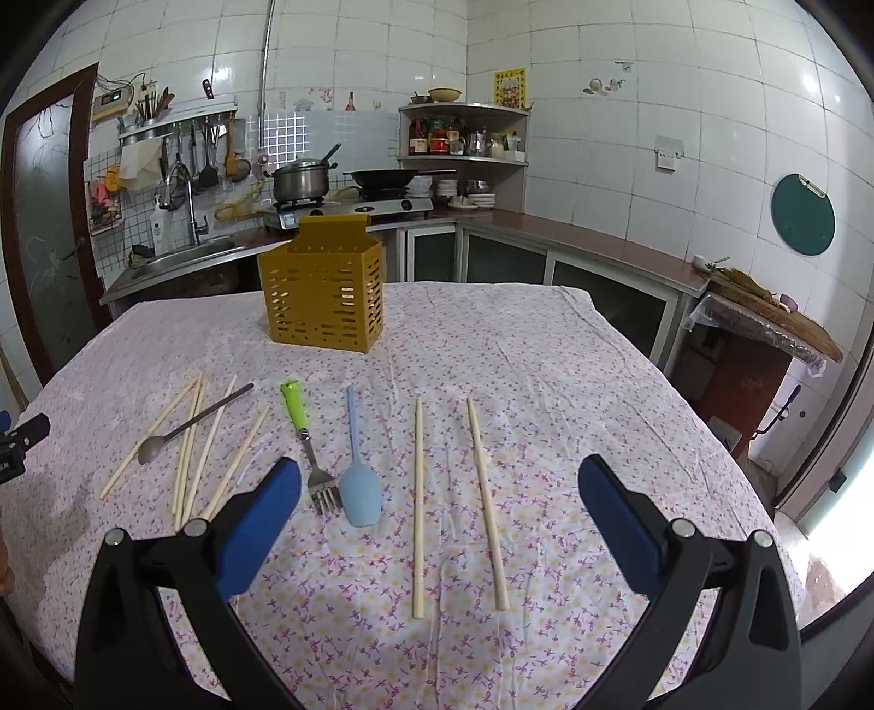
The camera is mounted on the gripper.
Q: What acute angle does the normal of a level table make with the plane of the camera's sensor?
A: About 32 deg
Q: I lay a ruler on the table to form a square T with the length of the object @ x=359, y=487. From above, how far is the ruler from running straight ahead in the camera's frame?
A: About 76 deg
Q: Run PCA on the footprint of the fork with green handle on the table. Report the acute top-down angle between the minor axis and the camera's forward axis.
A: About 60 deg
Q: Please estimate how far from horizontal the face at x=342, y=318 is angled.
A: About 89 deg
